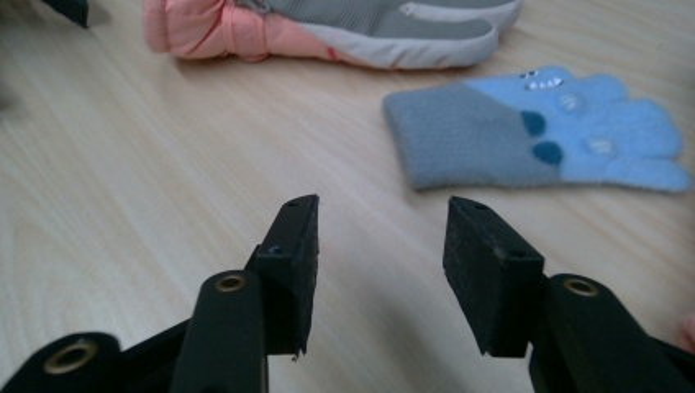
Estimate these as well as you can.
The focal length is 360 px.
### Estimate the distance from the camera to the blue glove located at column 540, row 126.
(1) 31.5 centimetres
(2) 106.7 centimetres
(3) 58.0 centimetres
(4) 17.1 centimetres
4

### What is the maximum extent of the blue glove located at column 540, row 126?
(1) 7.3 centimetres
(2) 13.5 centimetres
2

